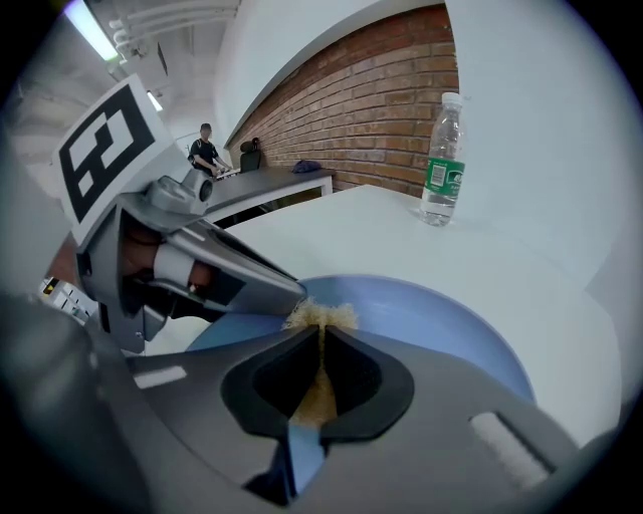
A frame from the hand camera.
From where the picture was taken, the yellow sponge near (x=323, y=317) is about 4.6 in away.
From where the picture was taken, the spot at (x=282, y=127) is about 41.2 in away.
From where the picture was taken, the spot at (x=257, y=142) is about 62.5 in away.
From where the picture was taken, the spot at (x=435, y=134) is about 6.6 in away.
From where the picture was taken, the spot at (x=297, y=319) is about 4.7 in away.
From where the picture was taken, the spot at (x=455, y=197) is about 7.8 in away.
